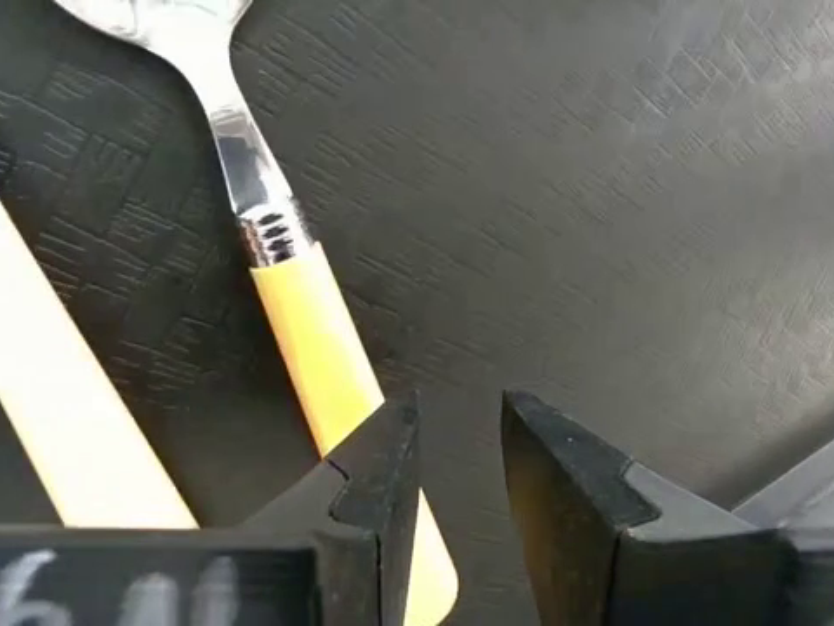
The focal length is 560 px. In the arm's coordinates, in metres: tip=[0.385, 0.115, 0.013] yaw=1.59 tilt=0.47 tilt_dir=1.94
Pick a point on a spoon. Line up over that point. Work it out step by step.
Spoon: at (311, 339)
Going straight down, the gripper lands at: (418, 384)
Offset right in the image ≈ -0.027 m
Offset up in the image ≈ 0.016 m
Image right, in the arm's axes = (cos(yaw), sin(yaw)) = (cos(1.59), sin(1.59)) = (-0.019, 1.000)
Image up, in the arm's axes = (-sin(yaw), cos(yaw)) = (-1.000, -0.019)
Move = offset right × image right + offset up × image up = -0.027 × (-0.019, 1.000) + 0.016 × (-1.000, -0.019) = (-0.015, -0.027) m
Target = tip + move = (0.385, 0.115) + (-0.015, -0.027) = (0.370, 0.088) m
Distance to move = √((-0.015)² + (-0.027)²) = 0.031 m
Lined up already (within 0.02 m)? 0.031 ≥ 0.02, so no
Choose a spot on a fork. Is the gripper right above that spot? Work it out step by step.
Fork: at (14, 339)
Going straight down, the gripper lands at: (418, 384)
Offset right in the image ≈ -0.075 m
Offset up in the image ≈ 0.019 m
Image right, in the arm's axes = (cos(yaw), sin(yaw)) = (cos(1.59), sin(1.59)) = (-0.019, 1.000)
Image up, in the arm's axes = (-sin(yaw), cos(yaw)) = (-1.000, -0.019)
Move = offset right × image right + offset up × image up = -0.075 × (-0.019, 1.000) + 0.019 × (-1.000, -0.019) = (-0.018, -0.075) m
Target = tip + move = (0.385, 0.115) + (-0.018, -0.075) = (0.367, 0.040) m
Distance to move = √((-0.018)² + (-0.075)²) = 0.077 m
Lined up (within 0.02 m)? 0.077 ≥ 0.02, so no
